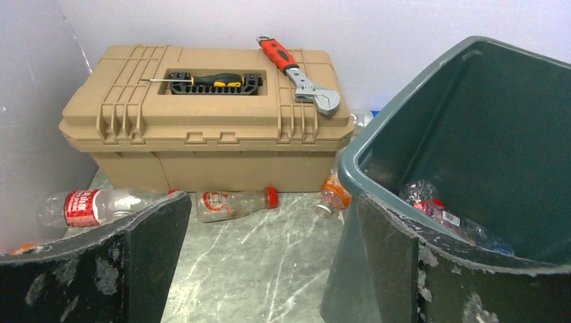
<question>Between the red-labelled bottle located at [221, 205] and the tan toolbox located at [191, 142], which object is the closer one to the gripper's fingertips?</question>
<answer>tan toolbox</answer>
<question>Seen from the wrist camera, is moving the bin located at [471, 131] toward the tan toolbox located at [191, 142] a move to the right or to the left?</question>
<answer>left</answer>
<question>With the red-labelled bottle as the fixed target, is the bin located at [471, 131] moved down or up in the image?</question>
<answer>down</answer>
<question>Moving forward 10 cm, would the gripper's fingertips stop short of the bin located at [471, 131]?</question>
<answer>yes</answer>
